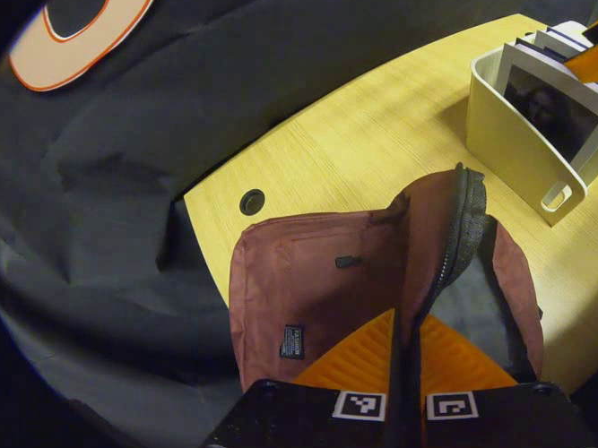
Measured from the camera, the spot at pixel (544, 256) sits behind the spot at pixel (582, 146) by 0.10 meters.
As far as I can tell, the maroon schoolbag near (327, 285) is 0.34 meters from the camera.
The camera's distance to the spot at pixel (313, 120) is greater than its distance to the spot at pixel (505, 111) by 0.29 meters.
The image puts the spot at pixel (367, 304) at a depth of 0.31 meters.
